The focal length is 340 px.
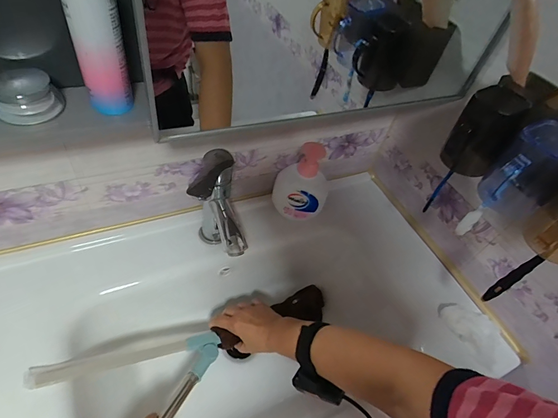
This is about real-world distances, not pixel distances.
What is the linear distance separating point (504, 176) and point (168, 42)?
713mm

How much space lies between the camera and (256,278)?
0.717 meters

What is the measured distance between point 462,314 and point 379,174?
0.352 metres

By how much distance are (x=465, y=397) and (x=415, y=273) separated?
1.347ft

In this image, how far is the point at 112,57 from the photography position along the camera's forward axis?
33.2 cm

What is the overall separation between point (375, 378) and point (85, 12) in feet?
1.448

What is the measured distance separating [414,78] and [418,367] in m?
0.533

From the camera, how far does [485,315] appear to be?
614 millimetres

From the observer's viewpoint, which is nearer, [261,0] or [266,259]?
[266,259]

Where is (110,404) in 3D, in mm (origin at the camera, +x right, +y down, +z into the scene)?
(-245, 285, 493)

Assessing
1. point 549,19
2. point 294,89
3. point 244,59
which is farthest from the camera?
point 244,59

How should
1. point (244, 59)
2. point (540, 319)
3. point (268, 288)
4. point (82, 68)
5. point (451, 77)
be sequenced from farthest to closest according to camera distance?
point (244, 59), point (268, 288), point (451, 77), point (540, 319), point (82, 68)

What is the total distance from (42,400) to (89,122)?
0.360 meters

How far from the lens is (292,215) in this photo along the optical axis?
666mm

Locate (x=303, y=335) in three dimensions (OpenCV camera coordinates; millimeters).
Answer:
(33, 169, 453)

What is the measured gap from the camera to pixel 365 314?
2.200 feet

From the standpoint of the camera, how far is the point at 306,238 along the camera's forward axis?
69.0 cm

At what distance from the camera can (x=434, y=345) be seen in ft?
1.977

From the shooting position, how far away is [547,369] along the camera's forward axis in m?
0.545

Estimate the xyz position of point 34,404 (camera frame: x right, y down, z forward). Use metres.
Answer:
(-0.306, 0.245, 0.422)

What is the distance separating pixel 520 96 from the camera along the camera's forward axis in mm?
451

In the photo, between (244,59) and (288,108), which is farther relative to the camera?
(244,59)

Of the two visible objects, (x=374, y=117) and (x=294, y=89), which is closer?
(x=374, y=117)
